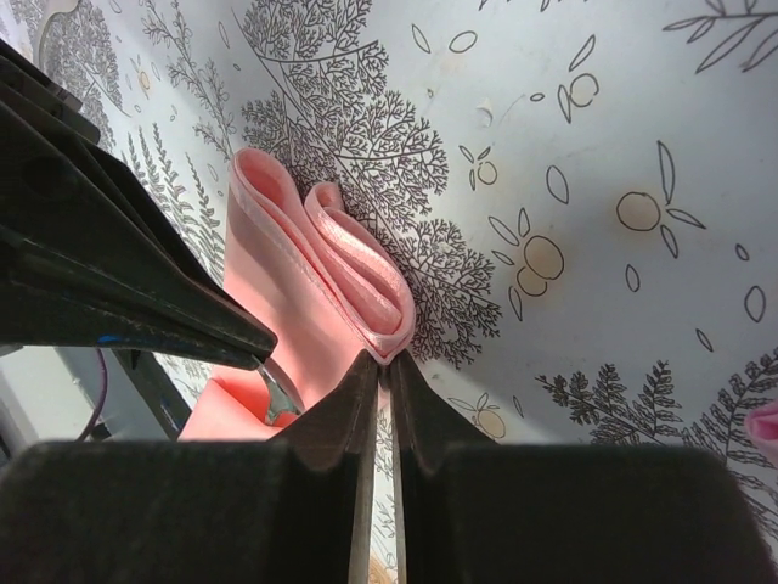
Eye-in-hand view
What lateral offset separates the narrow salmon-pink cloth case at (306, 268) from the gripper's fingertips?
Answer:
left by 1 inch
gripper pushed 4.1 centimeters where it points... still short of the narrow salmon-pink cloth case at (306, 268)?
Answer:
no
